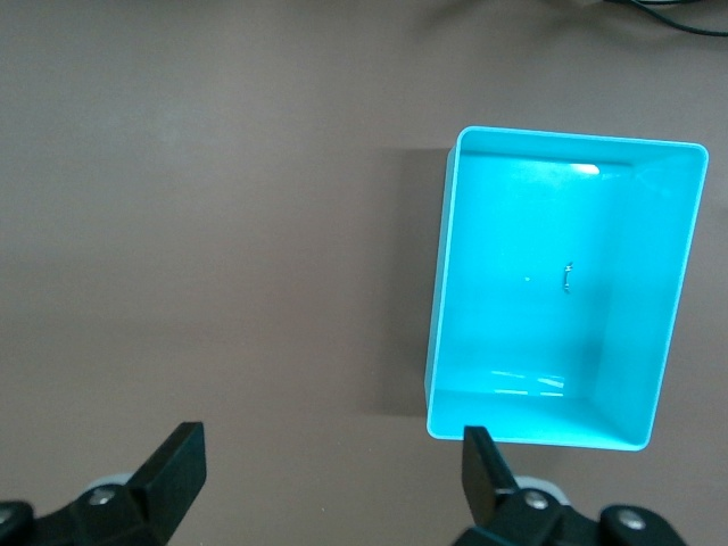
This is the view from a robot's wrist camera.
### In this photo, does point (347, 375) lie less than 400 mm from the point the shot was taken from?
no

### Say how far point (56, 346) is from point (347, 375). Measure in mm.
373

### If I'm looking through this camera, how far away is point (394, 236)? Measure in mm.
529

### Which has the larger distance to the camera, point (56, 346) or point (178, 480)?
point (56, 346)

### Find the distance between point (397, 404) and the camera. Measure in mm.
566

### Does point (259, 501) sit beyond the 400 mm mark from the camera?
yes

